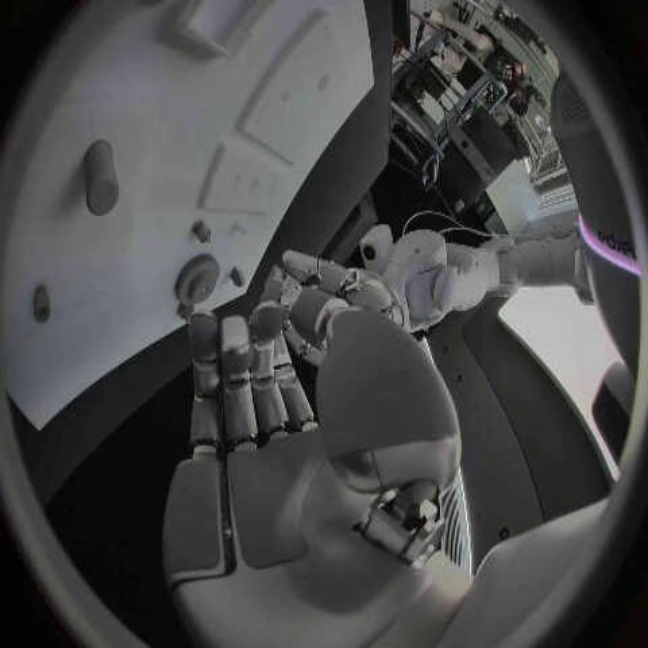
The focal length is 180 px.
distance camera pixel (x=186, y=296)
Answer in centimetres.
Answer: 18.1 centimetres.
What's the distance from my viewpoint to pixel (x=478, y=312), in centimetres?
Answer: 198.6 centimetres.
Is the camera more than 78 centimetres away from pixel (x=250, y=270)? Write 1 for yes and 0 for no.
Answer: 0
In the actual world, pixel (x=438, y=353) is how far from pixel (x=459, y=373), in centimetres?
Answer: 61.1 centimetres.
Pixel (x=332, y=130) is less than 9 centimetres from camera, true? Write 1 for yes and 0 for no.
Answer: 0
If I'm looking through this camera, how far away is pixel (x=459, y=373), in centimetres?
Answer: 173.4 centimetres.
